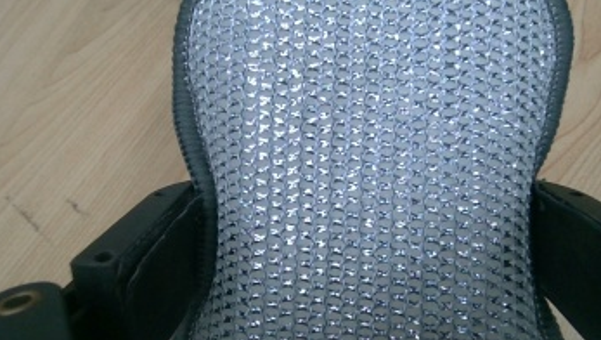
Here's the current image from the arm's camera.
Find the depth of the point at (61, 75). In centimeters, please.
21.9 cm
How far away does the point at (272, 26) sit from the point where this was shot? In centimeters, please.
8.2 cm
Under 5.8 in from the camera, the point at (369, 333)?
Yes
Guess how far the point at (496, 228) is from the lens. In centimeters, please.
7.8 cm
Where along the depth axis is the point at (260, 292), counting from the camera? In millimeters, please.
79 mm
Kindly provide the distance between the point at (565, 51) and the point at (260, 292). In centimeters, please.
8.5 cm
